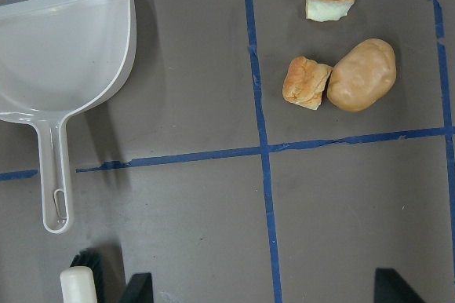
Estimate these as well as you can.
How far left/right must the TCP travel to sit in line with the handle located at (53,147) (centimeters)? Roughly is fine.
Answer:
22 left
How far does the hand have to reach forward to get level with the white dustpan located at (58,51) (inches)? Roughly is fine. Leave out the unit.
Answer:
13
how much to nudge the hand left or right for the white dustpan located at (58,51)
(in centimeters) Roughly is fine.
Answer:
24 left
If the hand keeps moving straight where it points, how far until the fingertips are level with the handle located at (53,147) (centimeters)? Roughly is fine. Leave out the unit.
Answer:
25
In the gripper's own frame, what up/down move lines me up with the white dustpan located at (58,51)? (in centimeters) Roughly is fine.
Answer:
15 up
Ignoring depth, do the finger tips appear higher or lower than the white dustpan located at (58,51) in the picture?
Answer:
lower
